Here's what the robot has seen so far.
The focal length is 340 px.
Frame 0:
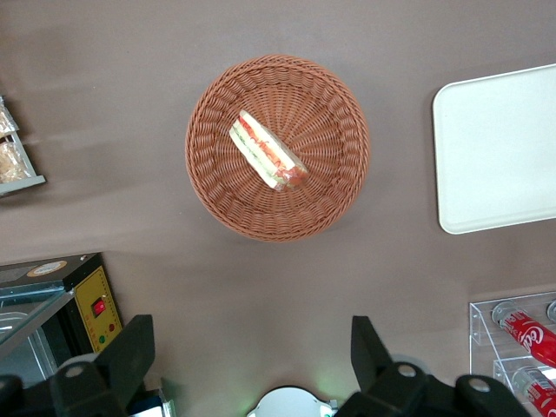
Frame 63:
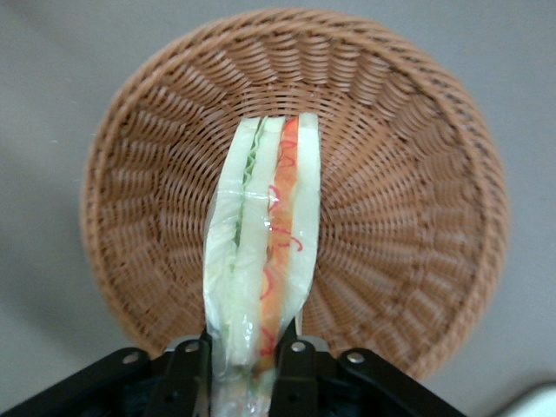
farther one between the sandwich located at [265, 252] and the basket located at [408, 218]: the basket
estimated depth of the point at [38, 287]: 32.1 centimetres
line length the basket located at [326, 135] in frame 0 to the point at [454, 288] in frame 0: 39.5 centimetres
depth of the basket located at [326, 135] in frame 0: 56.5 centimetres
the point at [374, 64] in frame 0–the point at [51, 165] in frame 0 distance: 58.6 centimetres
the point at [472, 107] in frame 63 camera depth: 19.9 centimetres
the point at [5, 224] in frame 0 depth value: 62.8 centimetres
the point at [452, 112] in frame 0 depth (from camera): 56.6 centimetres
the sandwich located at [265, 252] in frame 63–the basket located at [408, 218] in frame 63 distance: 15.8 centimetres
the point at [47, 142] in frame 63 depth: 28.6 centimetres
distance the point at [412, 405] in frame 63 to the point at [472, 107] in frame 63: 17.8 centimetres
